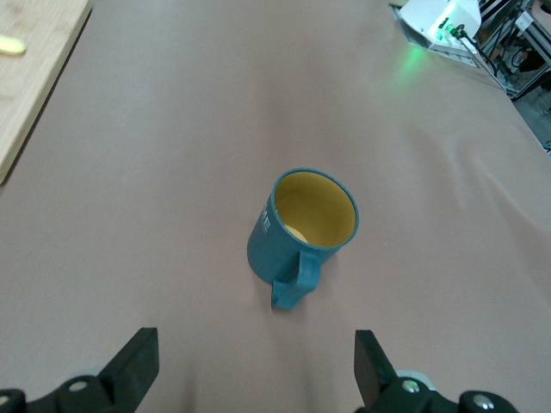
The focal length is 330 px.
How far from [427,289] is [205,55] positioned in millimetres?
444

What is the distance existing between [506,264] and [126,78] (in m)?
0.562

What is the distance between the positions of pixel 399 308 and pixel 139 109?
1.236 feet

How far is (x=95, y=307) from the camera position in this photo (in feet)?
0.884

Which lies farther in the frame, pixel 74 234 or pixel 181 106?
pixel 181 106

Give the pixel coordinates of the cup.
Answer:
(304, 232)

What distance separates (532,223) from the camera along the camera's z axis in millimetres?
527

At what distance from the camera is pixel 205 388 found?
10.35 inches

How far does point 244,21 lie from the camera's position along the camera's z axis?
58.6 centimetres

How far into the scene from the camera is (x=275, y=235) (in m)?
0.269

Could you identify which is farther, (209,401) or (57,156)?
(57,156)

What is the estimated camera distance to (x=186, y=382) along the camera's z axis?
0.261 meters

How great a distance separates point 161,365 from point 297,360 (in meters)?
0.116

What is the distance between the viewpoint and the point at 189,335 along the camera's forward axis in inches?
11.06

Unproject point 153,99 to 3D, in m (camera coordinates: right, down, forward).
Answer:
(-0.155, -0.138, 0.414)

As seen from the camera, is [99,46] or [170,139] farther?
[99,46]

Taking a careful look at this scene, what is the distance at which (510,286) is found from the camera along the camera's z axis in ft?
1.423

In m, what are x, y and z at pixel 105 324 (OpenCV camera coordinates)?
(-0.138, 0.092, 0.265)
